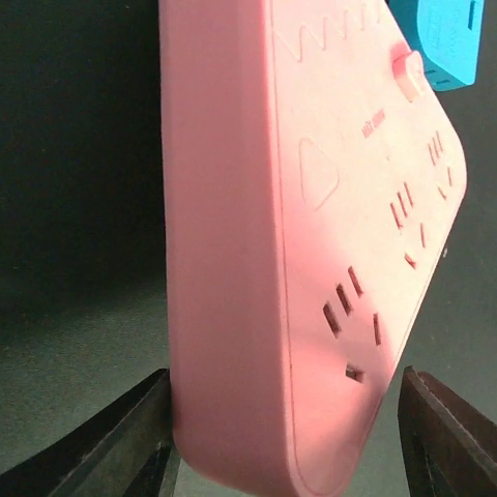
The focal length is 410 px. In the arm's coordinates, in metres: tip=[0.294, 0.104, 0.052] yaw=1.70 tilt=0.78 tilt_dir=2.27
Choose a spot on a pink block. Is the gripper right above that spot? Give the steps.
Pink block: at (300, 238)
Where the gripper would land: (293, 392)
Error right in the picture: about -0.012 m
Error up in the picture: about 0.037 m
Picture right, in the arm's axes = (cos(yaw), sin(yaw)) = (cos(1.70), sin(1.70)) = (-0.129, 0.992)
Picture up, in the arm's axes = (-sin(yaw), cos(yaw)) = (-0.992, -0.129)
Move = error right * picture right + error up * picture up = -0.012 * (-0.129, 0.992) + 0.037 * (-0.992, -0.129) = (-0.035, -0.017) m
Goal = tip + move = (0.294, 0.104) + (-0.035, -0.017) = (0.259, 0.087) m
Distance to move = sqrt((-0.035)^2 + (-0.017)^2) = 0.039 m
Lined up (within 0.02 m)? 0.039 >= 0.02, so no
